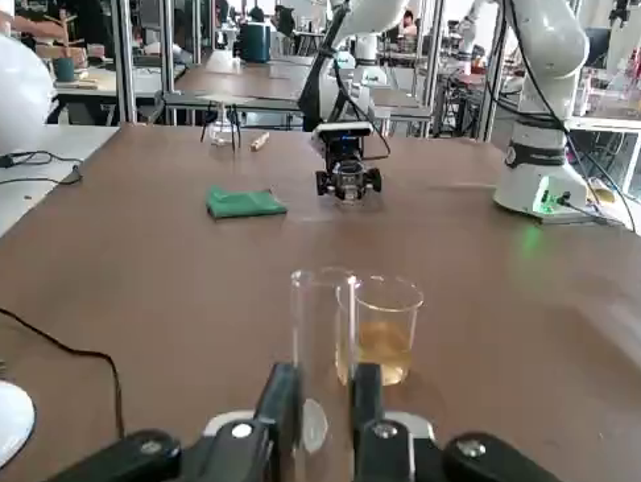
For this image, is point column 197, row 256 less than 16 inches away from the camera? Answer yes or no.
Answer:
no
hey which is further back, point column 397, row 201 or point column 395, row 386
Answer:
Point column 397, row 201 is the farther one.
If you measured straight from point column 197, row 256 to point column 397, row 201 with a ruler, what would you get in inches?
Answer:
That's roughly 18.8 inches.
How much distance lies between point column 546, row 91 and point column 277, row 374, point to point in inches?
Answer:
I'd say 39.7 inches.
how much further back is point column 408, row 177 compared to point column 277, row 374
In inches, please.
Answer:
About 45.0 inches further away.
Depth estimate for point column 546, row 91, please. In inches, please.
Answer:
That's 38.4 inches.
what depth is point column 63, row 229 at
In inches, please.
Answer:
Somewhere near 34.6 inches.
